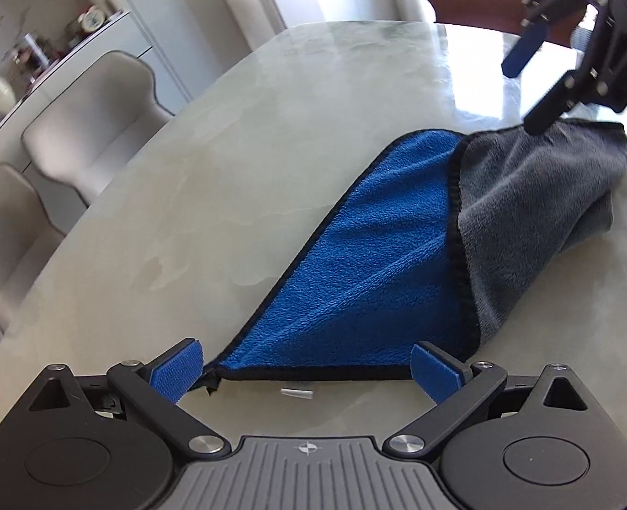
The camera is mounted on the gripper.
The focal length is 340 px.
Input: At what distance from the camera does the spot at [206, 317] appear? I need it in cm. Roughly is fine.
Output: 27 cm
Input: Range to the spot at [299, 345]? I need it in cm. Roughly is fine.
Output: 21 cm
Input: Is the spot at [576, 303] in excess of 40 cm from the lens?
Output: no
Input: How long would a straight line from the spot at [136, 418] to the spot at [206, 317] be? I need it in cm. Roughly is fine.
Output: 20 cm
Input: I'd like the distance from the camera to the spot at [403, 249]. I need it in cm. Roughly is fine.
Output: 24 cm
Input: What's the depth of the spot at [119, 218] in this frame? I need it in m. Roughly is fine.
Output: 0.40 m
